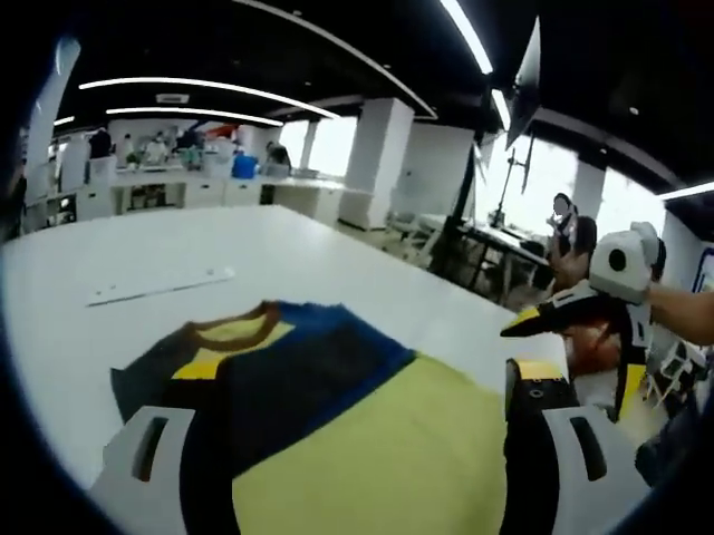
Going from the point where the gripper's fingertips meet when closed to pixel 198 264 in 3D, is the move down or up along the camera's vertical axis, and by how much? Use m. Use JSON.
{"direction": "up", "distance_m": 0.049}

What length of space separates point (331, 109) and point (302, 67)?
6.015 ft

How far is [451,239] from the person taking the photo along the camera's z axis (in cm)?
75.8

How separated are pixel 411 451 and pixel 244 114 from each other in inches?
257.14

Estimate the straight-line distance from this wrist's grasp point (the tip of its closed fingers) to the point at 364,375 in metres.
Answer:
0.139

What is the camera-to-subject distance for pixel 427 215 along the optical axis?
2.156m

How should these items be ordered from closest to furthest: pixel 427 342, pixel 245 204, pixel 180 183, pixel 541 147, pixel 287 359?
1. pixel 287 359
2. pixel 427 342
3. pixel 180 183
4. pixel 245 204
5. pixel 541 147

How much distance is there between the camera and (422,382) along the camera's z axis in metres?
0.249

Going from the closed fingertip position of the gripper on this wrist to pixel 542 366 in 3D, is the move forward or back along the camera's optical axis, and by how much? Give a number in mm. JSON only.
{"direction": "back", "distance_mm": 45}

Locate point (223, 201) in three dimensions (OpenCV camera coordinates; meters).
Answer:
(-1.352, -0.594, 1.888)

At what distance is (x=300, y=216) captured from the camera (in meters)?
0.874

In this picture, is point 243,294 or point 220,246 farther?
point 220,246

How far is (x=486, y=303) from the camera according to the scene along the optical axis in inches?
19.88

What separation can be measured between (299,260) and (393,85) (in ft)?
12.983

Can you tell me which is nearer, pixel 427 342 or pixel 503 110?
pixel 427 342

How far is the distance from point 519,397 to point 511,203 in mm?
4096

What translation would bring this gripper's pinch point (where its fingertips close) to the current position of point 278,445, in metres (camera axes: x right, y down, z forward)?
(-0.069, 0.096, 0.016)

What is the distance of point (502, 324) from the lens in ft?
1.380

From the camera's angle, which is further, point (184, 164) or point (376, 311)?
point (184, 164)

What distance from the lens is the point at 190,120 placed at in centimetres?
354.0

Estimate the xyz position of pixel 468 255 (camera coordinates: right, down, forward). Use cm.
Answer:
(95.8, -7.9, 211.2)

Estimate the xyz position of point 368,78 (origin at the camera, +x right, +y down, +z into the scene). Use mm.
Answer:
(26, -3007, 2982)

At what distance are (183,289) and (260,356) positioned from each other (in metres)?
0.196

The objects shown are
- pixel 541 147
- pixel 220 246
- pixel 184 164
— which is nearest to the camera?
pixel 220 246

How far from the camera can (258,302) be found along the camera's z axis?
324mm

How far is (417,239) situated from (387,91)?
2.850 meters

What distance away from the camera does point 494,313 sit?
0.464 m
